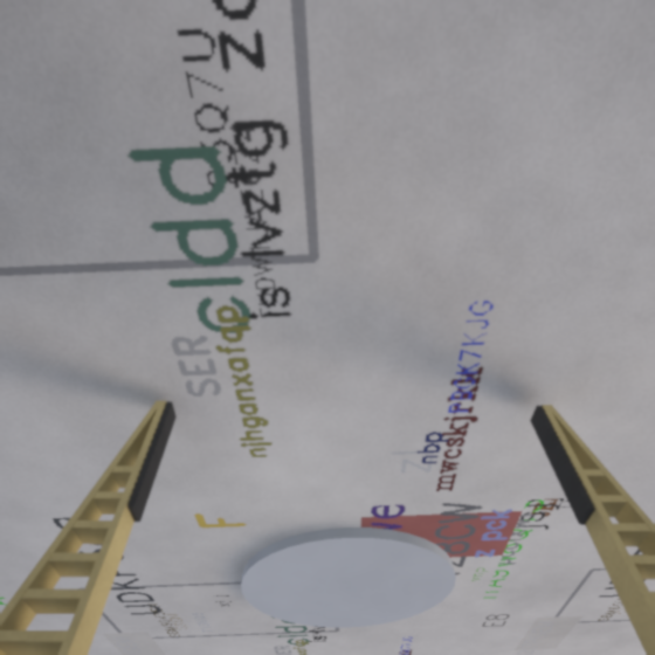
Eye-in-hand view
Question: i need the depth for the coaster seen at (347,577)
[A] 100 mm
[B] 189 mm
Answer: B

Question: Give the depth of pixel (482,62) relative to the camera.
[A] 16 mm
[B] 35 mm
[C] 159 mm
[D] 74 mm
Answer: D

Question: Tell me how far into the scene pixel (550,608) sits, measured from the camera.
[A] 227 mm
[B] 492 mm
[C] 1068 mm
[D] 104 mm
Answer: A

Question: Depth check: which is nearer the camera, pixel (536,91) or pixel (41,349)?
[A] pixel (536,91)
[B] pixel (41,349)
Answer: A

